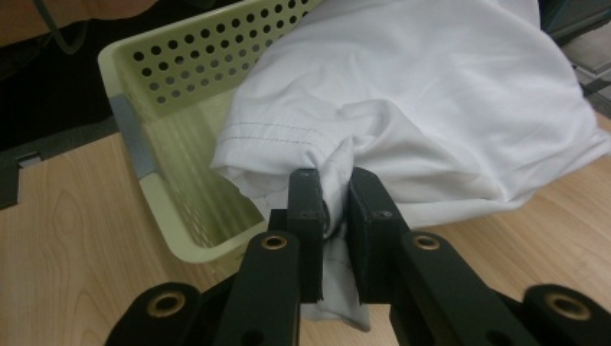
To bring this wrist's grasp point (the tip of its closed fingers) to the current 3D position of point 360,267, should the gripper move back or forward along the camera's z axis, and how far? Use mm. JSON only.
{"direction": "back", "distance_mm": 34}

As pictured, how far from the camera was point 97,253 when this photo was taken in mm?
237

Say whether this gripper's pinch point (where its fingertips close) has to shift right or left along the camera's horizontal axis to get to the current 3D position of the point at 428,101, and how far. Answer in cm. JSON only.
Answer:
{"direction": "right", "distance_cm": 4.7}

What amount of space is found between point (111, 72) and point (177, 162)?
0.286ft

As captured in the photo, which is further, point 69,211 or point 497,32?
point 69,211

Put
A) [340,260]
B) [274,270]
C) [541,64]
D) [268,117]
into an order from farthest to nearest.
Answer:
[541,64], [268,117], [340,260], [274,270]

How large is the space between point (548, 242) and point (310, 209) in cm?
24.2

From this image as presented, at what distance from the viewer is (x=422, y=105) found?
141 millimetres

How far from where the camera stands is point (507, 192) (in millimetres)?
122

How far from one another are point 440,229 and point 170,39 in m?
0.27

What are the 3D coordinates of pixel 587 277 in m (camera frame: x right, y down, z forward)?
(0.197, 0.073, 0.218)

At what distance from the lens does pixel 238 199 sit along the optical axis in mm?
262

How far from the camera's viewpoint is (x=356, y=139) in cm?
11.3

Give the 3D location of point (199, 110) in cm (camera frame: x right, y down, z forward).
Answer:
(-10.7, -6.3, 31.8)

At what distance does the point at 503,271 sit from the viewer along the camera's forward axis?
22.1 centimetres

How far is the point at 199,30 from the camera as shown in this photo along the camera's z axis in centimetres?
27.5

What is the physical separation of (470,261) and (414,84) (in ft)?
0.49

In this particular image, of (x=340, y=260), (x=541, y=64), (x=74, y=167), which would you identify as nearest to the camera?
(x=340, y=260)

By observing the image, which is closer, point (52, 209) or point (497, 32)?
point (497, 32)

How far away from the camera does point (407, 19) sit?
0.16 meters

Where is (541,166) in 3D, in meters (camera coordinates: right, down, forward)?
(0.095, -0.002, 0.125)

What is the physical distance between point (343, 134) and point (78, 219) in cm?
24.8

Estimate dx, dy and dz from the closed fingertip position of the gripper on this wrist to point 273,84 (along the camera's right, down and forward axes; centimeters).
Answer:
(-2.4, -4.8, 3.4)

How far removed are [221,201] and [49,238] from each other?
13.5cm

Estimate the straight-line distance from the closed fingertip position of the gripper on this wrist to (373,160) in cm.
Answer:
1.9

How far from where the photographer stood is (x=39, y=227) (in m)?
0.25

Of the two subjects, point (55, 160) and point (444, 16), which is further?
point (55, 160)
